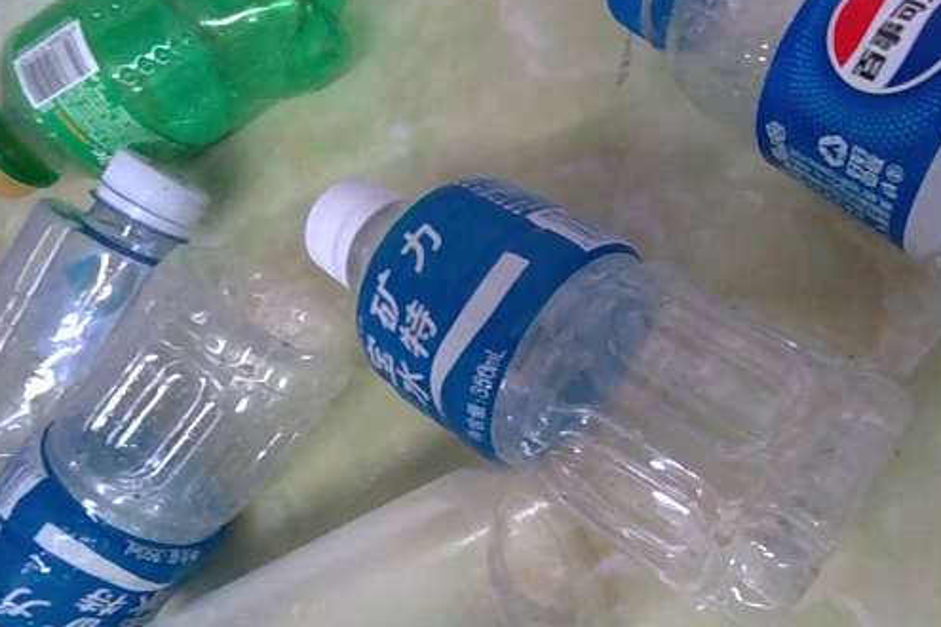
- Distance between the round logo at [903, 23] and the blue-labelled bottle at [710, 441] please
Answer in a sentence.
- The distance separating the round logo at [903, 23] and the blue-labelled bottle at [710, 441] is roughly 89 mm.
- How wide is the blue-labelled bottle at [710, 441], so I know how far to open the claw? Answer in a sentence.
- In reality, the blue-labelled bottle at [710, 441] is 52 mm wide.
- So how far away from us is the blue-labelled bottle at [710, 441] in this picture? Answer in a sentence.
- The estimated depth of the blue-labelled bottle at [710, 441] from the camera is 140 mm.
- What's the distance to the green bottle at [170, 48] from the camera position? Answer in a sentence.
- The estimated depth of the green bottle at [170, 48] from the camera is 237 mm.
